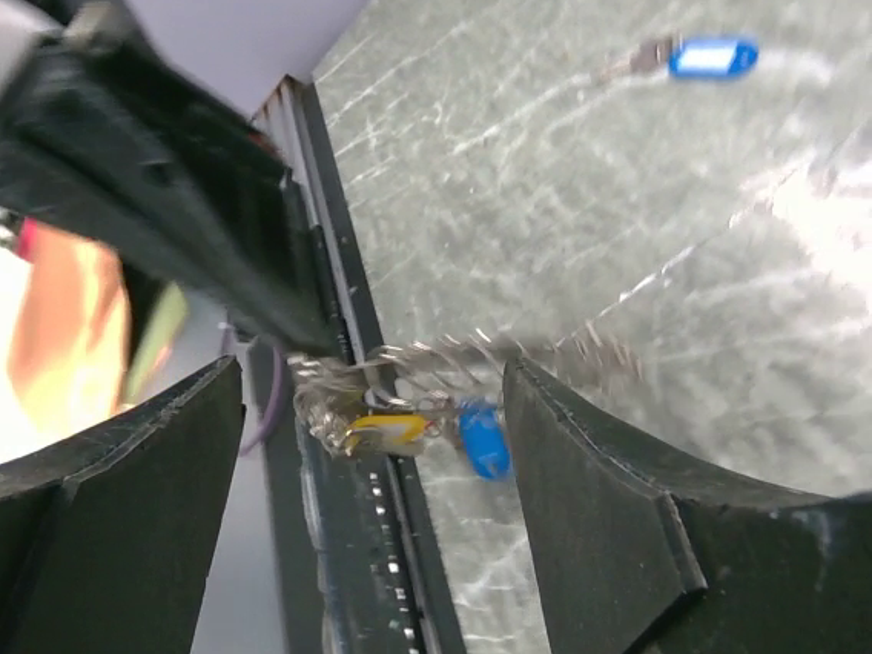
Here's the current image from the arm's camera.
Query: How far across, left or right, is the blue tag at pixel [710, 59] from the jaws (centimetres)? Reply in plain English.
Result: Something like 18.2 centimetres right.
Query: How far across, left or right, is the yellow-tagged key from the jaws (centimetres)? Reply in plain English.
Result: Something like 0.4 centimetres right.
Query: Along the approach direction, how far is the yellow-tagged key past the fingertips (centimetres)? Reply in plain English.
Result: The yellow-tagged key is 3.3 centimetres ahead.
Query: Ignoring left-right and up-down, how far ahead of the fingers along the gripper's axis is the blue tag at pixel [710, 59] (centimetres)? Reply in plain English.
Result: 23.7 centimetres forward.
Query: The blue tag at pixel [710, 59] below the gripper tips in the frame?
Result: No.
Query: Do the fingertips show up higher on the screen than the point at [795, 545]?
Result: Yes.
